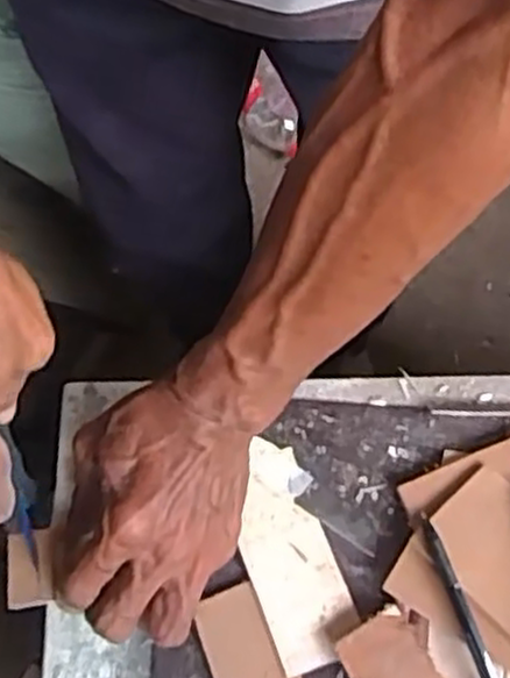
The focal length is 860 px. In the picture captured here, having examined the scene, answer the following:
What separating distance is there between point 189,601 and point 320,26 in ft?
1.021

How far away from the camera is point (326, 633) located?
1.462 feet

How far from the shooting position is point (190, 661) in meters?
0.447

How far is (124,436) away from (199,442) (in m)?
0.036

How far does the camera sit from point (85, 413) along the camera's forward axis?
50.1cm

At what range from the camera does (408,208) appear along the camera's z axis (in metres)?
0.305

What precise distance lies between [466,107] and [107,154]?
0.431 meters

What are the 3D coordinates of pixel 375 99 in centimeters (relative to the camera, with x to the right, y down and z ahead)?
(4.2, -8.4, 29.7)

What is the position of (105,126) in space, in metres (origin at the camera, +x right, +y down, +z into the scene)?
(-0.109, -0.158, 0.637)

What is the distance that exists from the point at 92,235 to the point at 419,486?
62.1 cm

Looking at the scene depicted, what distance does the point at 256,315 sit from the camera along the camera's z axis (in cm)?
37.5

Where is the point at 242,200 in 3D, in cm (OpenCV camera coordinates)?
(-1.1, -13.6, 83.7)

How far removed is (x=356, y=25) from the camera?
1.546ft

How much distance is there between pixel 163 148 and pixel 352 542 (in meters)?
0.345

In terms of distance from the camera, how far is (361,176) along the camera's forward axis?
307 millimetres

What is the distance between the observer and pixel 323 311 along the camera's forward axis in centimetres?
36.1

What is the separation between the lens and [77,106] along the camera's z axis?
2.047ft
